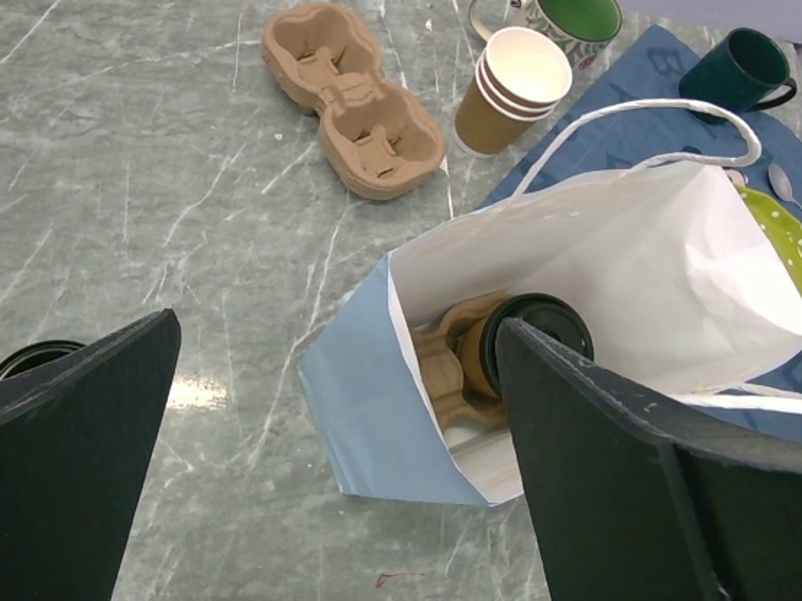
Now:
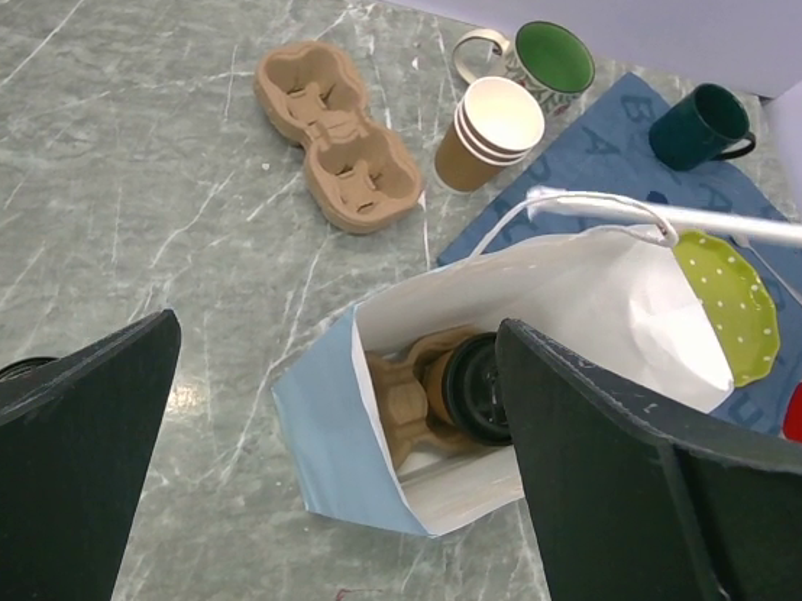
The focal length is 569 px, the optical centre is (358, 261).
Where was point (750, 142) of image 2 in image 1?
[790, 89]
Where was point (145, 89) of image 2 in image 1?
[149, 62]
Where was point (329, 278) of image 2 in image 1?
[351, 250]
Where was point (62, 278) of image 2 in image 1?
[73, 261]
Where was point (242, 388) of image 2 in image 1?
[266, 368]
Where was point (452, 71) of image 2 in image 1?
[468, 31]
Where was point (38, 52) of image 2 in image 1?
[36, 29]
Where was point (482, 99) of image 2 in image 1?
[505, 50]
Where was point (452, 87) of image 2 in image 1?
[469, 48]
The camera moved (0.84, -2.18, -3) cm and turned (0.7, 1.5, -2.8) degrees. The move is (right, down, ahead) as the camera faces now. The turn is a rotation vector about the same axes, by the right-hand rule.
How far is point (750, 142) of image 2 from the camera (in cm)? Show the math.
Match in image 1: (790, 89)
Lens distortion: small
With the camera's turn undone = (790, 89) rotated by (-0.7, -1.5, 2.8) degrees = (773, 120)
Disparity in x = 773 - 750 = 23 px
Pixels from centre = 773 - 358 = 415 px
Depth = (focal length · move right - pixels from centre · move ahead) / disparity = (569 · 0.84 - 415 · (-3)) / 23 = (477.96 - (-1245)) / 23 = 1722.96 / 23 = 74.9 cm
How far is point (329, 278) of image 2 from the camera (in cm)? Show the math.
Match in image 1: (351, 250)
Lens distortion: small
With the camera's turn undone = (351, 250) rotated by (-0.7, -1.5, 2.8) degrees = (336, 256)
Disparity in y = 256 - 278 = -22 px
Pixels from centre = 256 - 261 = -5 px
Depth = (focal length · move down - pixels from centre · move ahead) / disparity = (569 · (-2.18) - (-5) · (-3)) / (-22) = (-1240.42 - 15) / (-22) = -1255.42 / (-22) = 57.1 cm
